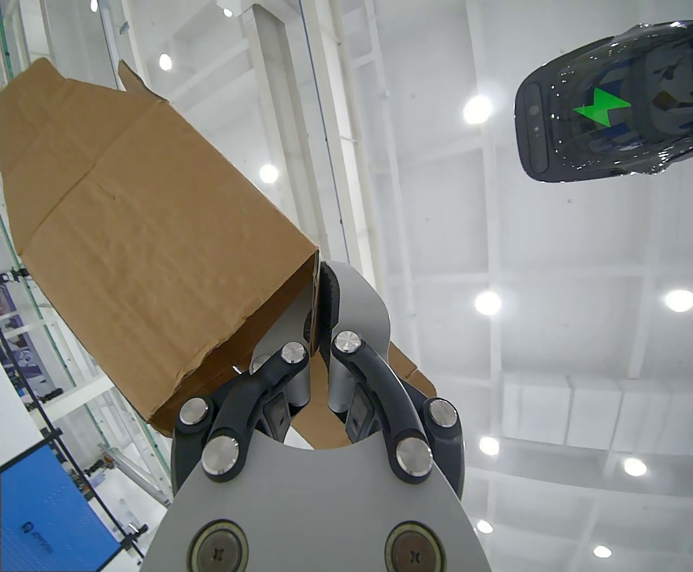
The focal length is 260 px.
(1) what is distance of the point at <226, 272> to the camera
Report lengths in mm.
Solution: 94 mm
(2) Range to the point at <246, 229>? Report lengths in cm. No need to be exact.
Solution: 10 cm
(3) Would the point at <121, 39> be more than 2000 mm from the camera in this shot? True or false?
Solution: True
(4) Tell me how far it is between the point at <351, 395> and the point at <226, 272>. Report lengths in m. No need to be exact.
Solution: 0.06 m
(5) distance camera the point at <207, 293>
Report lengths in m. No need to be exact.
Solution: 0.09 m
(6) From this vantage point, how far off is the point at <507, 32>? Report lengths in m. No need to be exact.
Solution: 2.27 m
